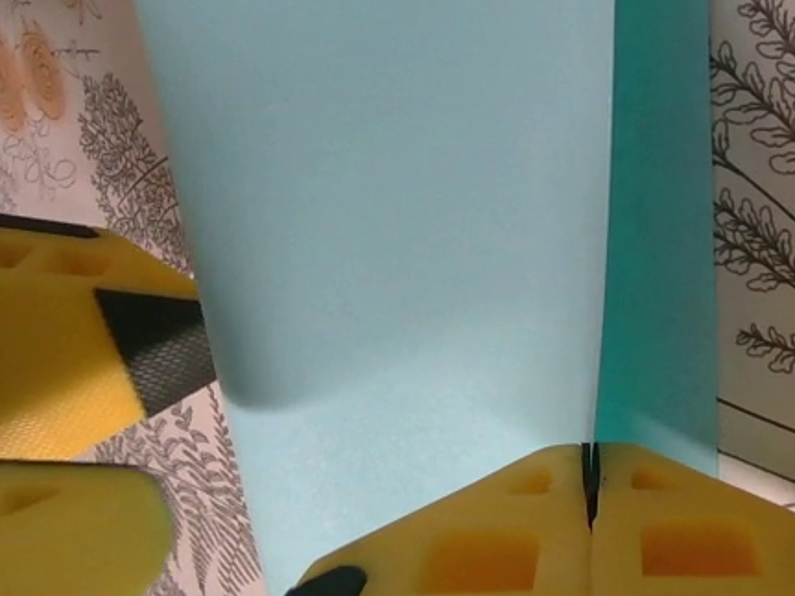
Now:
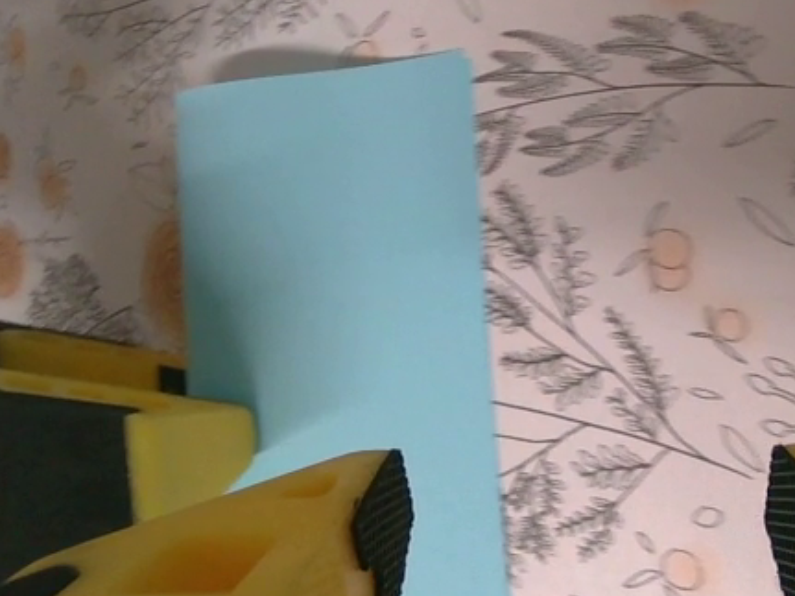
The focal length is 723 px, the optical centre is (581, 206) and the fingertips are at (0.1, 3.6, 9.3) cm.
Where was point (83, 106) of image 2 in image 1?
out of view
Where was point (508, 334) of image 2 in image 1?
[757, 293]
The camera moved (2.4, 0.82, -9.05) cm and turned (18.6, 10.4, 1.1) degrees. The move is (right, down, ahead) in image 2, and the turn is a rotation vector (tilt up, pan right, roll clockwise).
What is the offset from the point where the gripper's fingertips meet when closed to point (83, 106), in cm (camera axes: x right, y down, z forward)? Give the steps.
Match in image 1: out of view, so can't triangulate
Estimated depth: about 25.0 cm
Right of the camera: about -17.4 cm
Down from the camera: about -3.5 cm
From the fingertips = (right, down, depth) - fingertips = (-17.4, -3.5, 25.0) - (0.1, 3.6, 9.3) = (-17.5, -7.1, 15.7) cm
Would closing now pinch that exact spot? no
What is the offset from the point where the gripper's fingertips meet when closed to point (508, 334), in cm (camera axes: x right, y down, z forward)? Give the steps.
Match in image 1: (757, 293)
Lens distortion: small
Without the rotation = (757, 293) rotated by (-18.6, -10.4, -1.1) degrees = (636, 542)
Parallax in y = 542 - 334 = 208 px
Pixels from centre = 542 - 206 = 336 px
Depth = (focal length * move down - pixels from centre * move ahead) / parallax = (723 * 0.82 - 336 * (-9.05)) / 208 = (592.86 - (-3040.8)) / 208 = 3633.66 / 208 = 17.5 cm
Right of the camera = (x - centre x) * depth / focal length = (508 - 581) * 17.5 / 723 = -1.8 cm
Down from the camera = (y - centre y) * depth / focal length = (334 - 206) * 17.5 / 723 = 3.1 cm
From the fingertips = (right, down, depth) - fingertips = (-1.8, 3.1, 17.5) - (0.1, 3.6, 9.3) = (-1.9, -0.5, 8.2) cm
Would closing now pinch that exact spot? no
